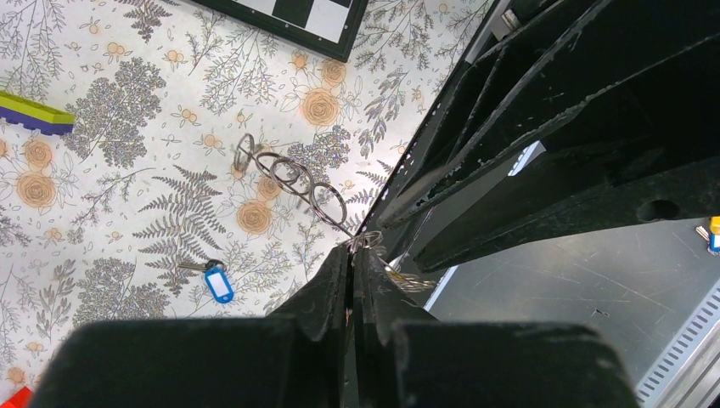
In the depth comparison of the point at (529, 152) and the point at (673, 87), the closer one is the point at (673, 87).
In the real scene, the point at (293, 137) and the point at (529, 152) are separated by 28 centimetres, point to point.
Along the camera's viewing axis, the point at (397, 98) is 41 centimetres out.
The distance from the camera to the point at (186, 22) is 38 centimetres.
